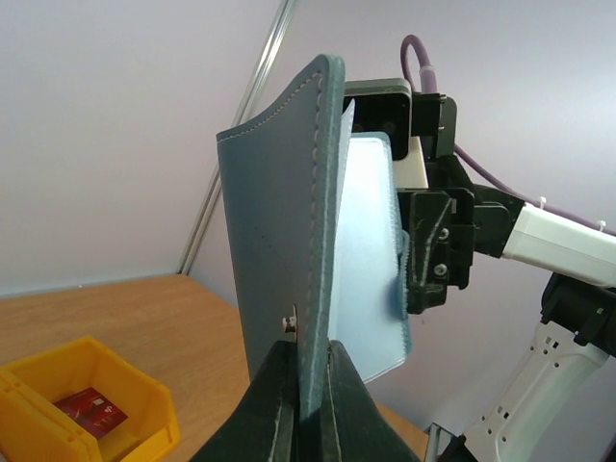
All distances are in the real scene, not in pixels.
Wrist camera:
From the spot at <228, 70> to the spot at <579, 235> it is 0.790 m.
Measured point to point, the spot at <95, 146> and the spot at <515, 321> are 0.867 m apart.
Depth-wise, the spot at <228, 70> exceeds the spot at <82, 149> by 0.226 m.
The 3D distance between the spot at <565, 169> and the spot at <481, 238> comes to 0.533 m.
